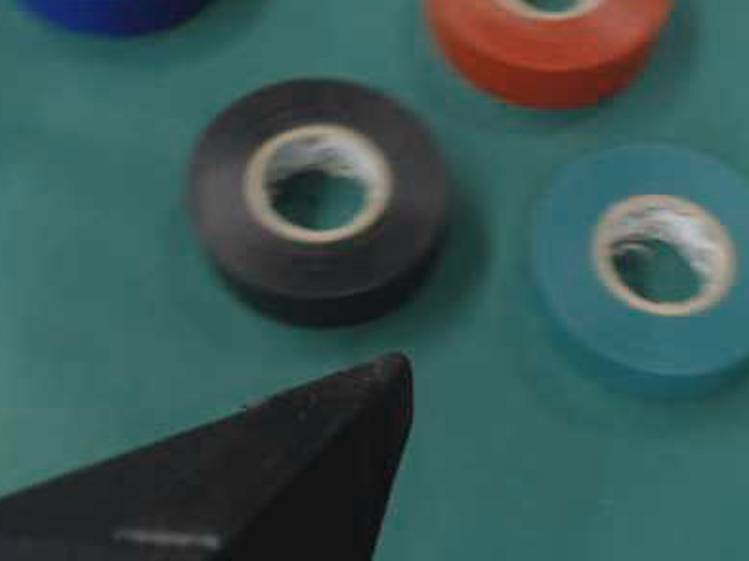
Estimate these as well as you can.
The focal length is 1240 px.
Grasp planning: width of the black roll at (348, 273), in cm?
about 6.8 cm
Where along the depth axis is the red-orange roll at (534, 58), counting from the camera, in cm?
about 35.8 cm
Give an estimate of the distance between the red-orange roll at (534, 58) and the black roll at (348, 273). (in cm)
about 8.8 cm
